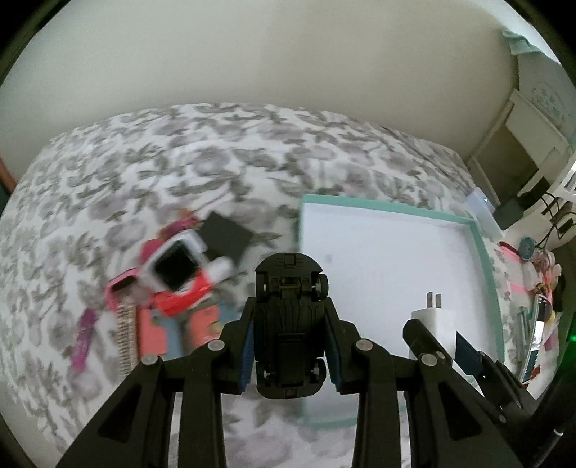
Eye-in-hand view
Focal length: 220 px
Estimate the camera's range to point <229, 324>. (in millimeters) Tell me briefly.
Looks like 93 millimeters.
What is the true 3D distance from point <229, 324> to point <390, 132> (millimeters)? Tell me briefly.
About 467 millimeters, straight-line.
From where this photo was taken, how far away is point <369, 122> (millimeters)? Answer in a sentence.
The camera is 390 millimeters from point <369, 122>.
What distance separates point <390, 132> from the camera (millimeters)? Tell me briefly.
383 millimeters, roughly.
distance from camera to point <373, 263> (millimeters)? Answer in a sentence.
The camera is 237 millimeters from point <373, 263>.
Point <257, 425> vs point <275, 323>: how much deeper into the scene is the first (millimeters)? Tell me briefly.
by 58 millimeters
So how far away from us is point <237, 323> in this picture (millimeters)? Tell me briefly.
Approximately 94 millimeters.
